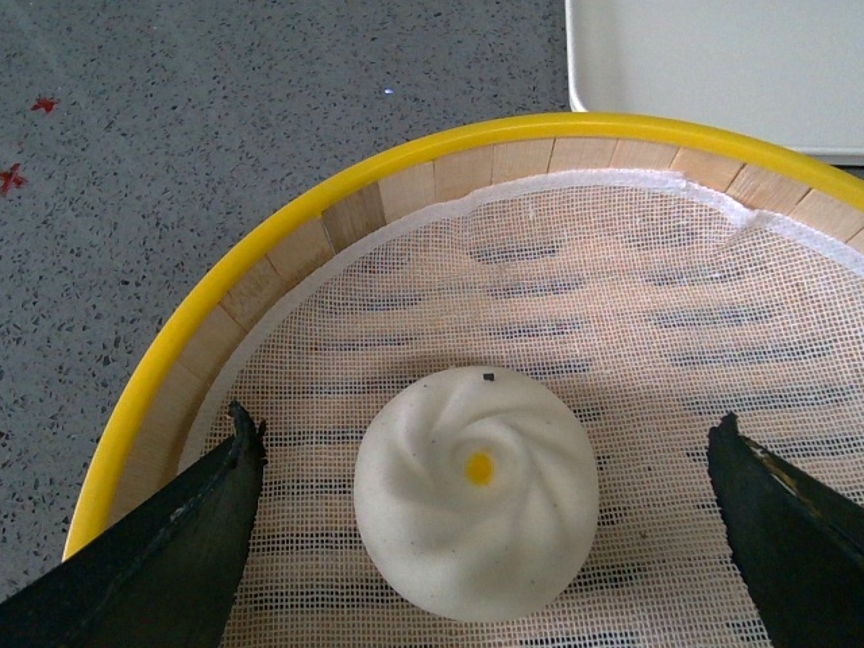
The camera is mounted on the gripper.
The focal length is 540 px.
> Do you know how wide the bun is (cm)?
5.3 centimetres
